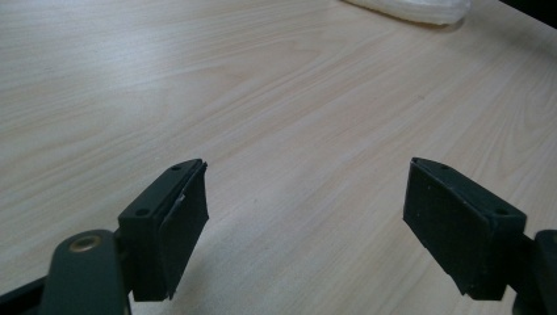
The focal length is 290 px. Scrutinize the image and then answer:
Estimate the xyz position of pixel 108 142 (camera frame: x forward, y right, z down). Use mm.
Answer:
(150, -90, -8)

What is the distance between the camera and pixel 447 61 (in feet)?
0.947

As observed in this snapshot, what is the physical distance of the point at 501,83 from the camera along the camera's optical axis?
0.285m

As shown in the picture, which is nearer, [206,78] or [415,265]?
[415,265]

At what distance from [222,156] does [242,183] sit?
20 mm

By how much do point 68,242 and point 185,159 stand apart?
94mm

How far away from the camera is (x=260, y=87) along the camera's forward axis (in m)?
0.202

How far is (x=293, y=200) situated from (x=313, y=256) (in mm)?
31

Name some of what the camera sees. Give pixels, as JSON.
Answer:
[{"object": "cloth", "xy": [414, 7]}]

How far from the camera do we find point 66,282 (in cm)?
5.2

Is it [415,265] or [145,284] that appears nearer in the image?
[145,284]

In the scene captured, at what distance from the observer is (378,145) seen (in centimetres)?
19.3

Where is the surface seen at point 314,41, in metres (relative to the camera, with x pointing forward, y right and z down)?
(0.255, 0.032, -0.105)

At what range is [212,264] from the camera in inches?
4.92

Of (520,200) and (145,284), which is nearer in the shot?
(145,284)

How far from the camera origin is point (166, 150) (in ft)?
0.507

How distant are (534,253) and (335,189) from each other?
10.4cm

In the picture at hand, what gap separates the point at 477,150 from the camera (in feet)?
0.695
